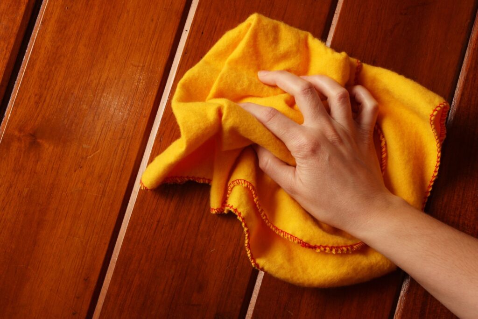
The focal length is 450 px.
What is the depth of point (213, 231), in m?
0.469
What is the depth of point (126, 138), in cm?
47.9
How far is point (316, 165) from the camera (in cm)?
41.3
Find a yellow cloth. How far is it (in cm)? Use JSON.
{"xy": [241, 171], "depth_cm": 43.6}
